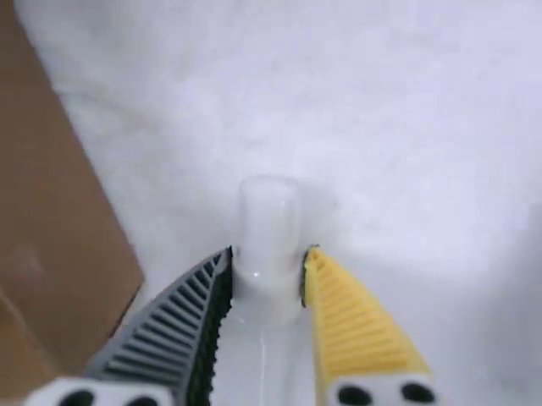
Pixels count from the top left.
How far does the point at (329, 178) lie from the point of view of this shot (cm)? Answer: 12.4 centimetres
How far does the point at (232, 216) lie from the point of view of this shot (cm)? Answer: 13.5 centimetres
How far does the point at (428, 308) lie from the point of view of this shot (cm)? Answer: 14.5 centimetres
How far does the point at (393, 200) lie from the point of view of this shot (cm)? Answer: 12.6 centimetres
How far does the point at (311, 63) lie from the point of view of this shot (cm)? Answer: 10.9 centimetres
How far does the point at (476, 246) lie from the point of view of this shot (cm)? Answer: 13.1 centimetres
